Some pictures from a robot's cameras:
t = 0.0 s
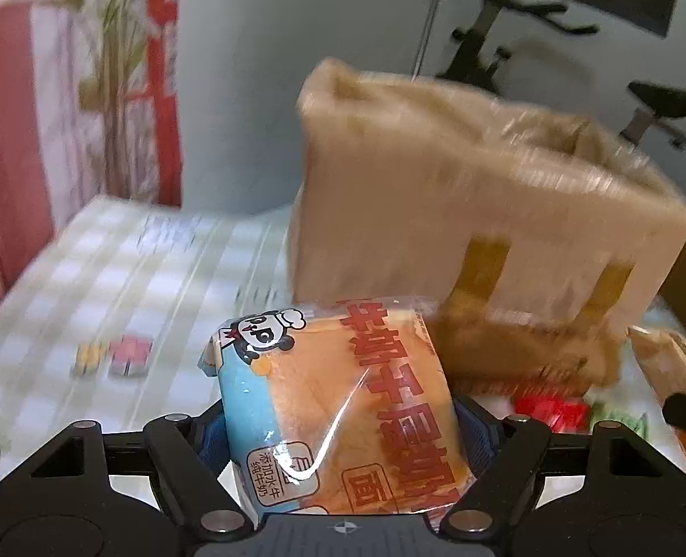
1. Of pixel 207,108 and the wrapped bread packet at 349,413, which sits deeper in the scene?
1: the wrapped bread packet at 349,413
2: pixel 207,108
2
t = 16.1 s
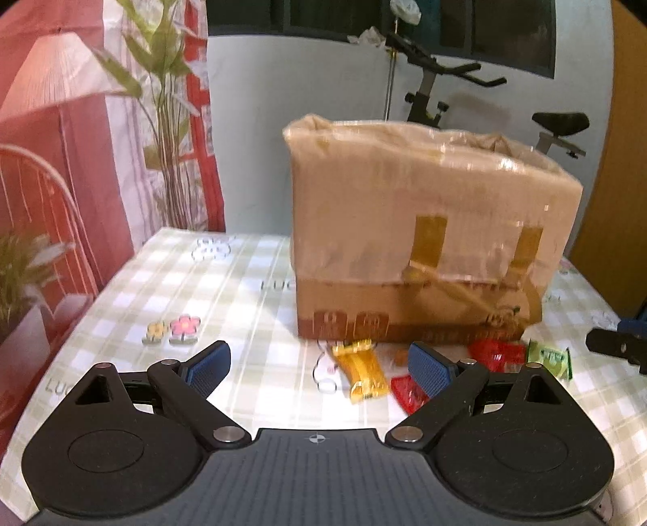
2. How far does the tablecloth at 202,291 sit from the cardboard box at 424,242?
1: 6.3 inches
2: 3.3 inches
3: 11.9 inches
3
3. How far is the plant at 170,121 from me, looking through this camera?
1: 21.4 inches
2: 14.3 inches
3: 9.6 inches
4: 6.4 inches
1
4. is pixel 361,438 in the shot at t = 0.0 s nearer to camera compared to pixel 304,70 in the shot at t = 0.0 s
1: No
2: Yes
2
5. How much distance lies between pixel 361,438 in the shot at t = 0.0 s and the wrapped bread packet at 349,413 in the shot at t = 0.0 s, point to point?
0.3 inches.
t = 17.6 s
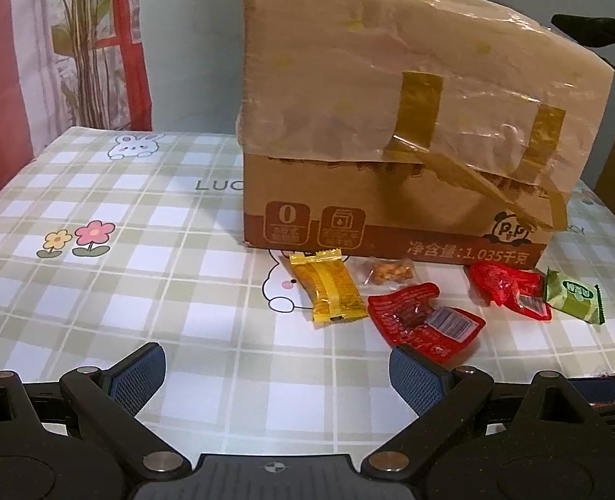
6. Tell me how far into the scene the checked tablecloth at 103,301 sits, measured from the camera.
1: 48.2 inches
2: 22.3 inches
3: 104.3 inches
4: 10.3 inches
4
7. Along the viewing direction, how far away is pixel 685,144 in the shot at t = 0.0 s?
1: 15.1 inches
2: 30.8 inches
2
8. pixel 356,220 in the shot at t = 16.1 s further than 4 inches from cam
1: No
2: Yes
2
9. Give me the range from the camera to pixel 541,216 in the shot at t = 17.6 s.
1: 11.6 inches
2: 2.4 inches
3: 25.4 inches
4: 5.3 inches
1
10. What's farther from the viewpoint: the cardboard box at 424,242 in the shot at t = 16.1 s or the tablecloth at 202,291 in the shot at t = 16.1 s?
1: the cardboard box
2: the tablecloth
2
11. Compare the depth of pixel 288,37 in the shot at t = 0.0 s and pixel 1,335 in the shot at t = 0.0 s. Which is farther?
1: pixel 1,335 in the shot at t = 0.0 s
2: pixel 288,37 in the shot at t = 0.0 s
2
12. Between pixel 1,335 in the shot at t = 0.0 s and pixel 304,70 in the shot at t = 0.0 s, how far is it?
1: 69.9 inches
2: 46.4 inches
2
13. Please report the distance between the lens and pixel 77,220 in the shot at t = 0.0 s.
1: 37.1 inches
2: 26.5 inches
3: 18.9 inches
3
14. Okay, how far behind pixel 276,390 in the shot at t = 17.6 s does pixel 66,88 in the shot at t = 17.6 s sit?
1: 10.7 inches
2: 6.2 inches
1
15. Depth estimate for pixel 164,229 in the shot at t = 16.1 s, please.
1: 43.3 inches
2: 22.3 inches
2
